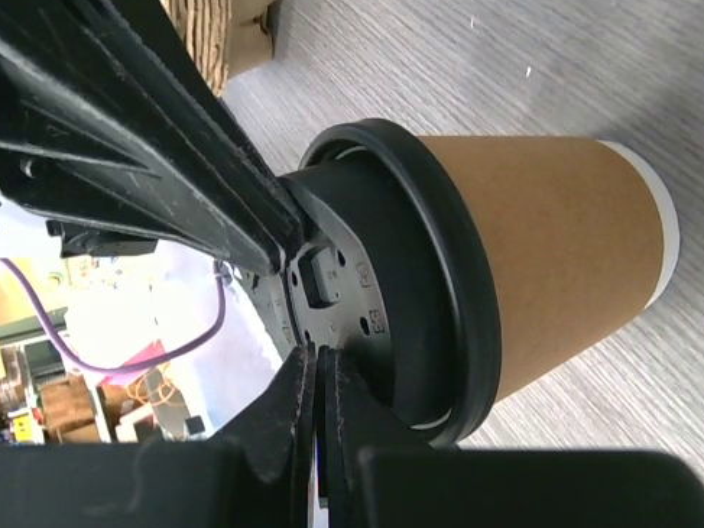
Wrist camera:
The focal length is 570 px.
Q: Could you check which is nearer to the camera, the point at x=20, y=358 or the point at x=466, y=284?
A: Of the point at x=20, y=358 and the point at x=466, y=284, the one in front from the camera's view is the point at x=466, y=284.
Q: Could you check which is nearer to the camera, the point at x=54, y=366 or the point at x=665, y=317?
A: Of the point at x=54, y=366 and the point at x=665, y=317, the one in front from the camera's view is the point at x=665, y=317.
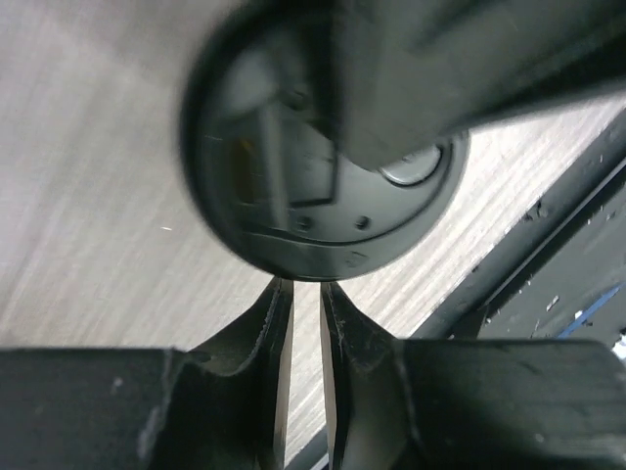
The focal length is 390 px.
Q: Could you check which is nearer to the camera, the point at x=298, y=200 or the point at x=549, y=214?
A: Of the point at x=298, y=200 and the point at x=549, y=214, the one in front from the camera's view is the point at x=298, y=200.
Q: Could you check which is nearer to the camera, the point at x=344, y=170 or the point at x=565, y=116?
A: Of the point at x=344, y=170 and the point at x=565, y=116, the one in front from the camera's view is the point at x=344, y=170.
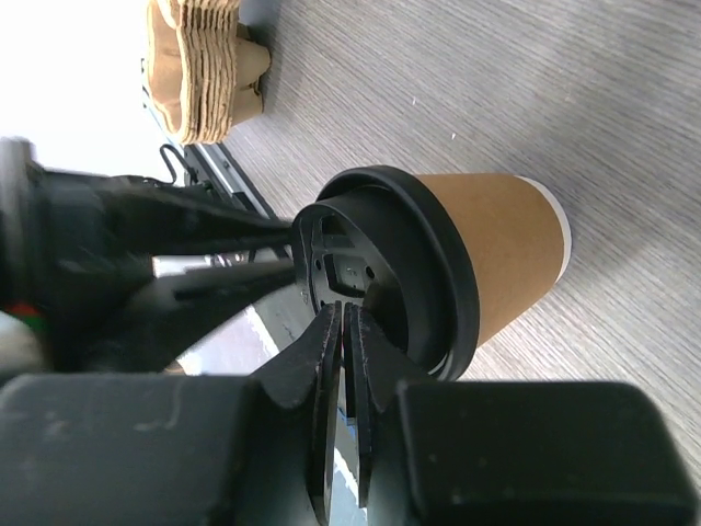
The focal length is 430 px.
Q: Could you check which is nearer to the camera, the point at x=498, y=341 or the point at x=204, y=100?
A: Of the point at x=498, y=341 and the point at x=204, y=100, the one in front from the camera's view is the point at x=498, y=341.
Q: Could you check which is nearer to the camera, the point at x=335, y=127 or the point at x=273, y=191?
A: Of the point at x=335, y=127 and the point at x=273, y=191, the one in front from the camera's view is the point at x=335, y=127.
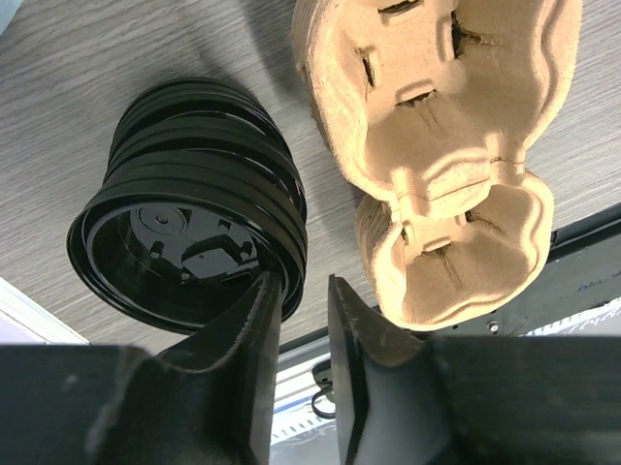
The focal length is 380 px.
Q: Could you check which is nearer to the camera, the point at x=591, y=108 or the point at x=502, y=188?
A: Of the point at x=591, y=108 and the point at x=502, y=188, the one in front from the camera's view is the point at x=502, y=188.
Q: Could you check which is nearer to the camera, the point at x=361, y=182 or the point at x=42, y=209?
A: Of the point at x=361, y=182 and the point at x=42, y=209, the one in front from the camera's view is the point at x=361, y=182.
